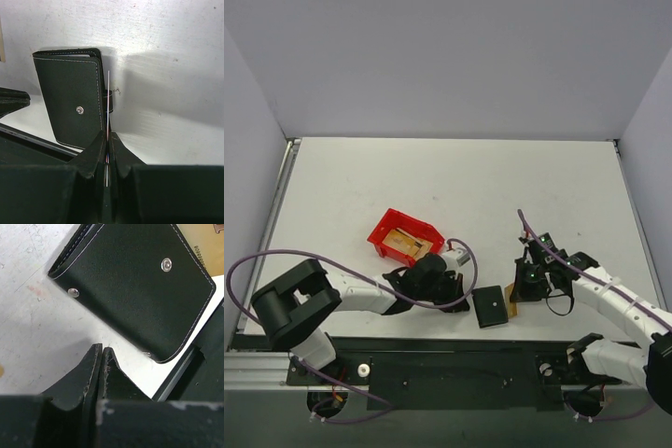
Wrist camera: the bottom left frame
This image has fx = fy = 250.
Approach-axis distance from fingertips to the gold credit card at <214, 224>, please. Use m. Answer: 0.068 m
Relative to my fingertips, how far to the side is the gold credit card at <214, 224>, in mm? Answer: right: 70 mm
